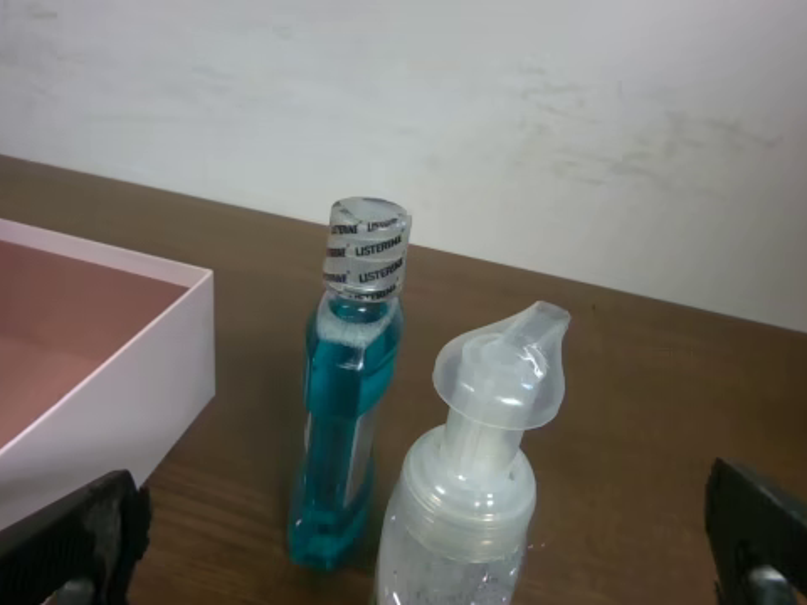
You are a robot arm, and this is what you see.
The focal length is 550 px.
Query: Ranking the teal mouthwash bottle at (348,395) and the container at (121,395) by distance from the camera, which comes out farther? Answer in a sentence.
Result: From the camera's viewpoint, the farther of the teal mouthwash bottle at (348,395) and the container at (121,395) is the container.
